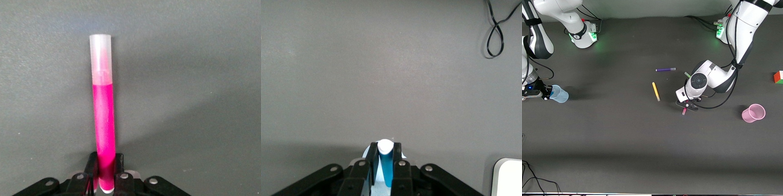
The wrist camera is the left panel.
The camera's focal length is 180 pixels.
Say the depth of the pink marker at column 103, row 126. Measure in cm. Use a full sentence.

The estimated depth of the pink marker at column 103, row 126 from the camera is 13.6 cm.

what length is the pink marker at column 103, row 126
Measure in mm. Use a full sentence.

Taking its longest dimension, the pink marker at column 103, row 126 measures about 129 mm.

